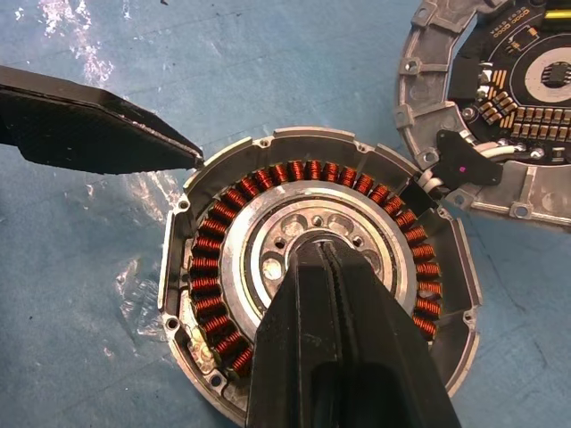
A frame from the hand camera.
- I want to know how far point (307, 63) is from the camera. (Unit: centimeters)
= 18.3
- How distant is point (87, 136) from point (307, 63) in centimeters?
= 12.4
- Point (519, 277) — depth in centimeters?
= 15.0
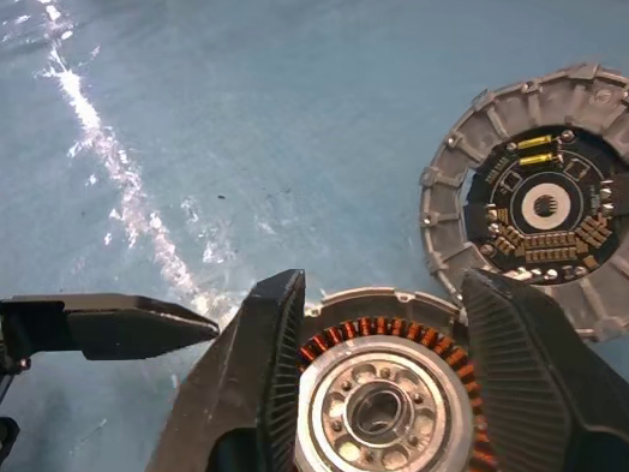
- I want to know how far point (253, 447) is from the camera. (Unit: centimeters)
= 6.1
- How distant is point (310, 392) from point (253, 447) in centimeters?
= 10.7
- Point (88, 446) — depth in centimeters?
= 19.3
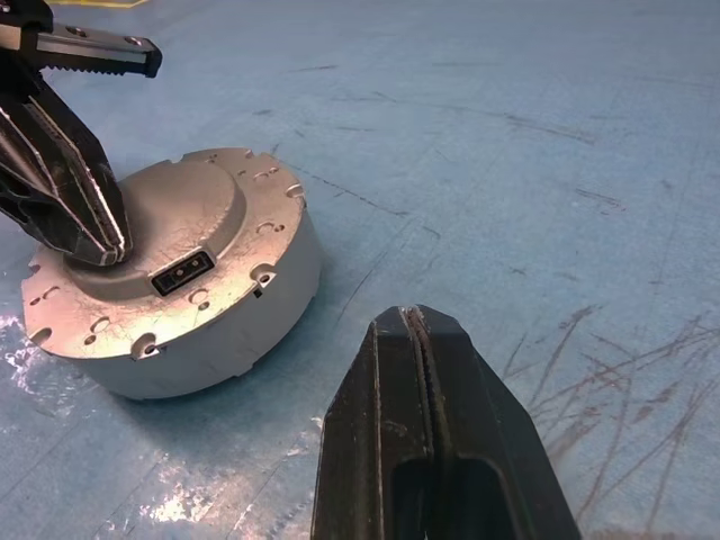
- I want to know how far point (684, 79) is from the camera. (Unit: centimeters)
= 23.3
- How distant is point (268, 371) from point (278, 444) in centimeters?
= 2.6
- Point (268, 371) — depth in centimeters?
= 14.9
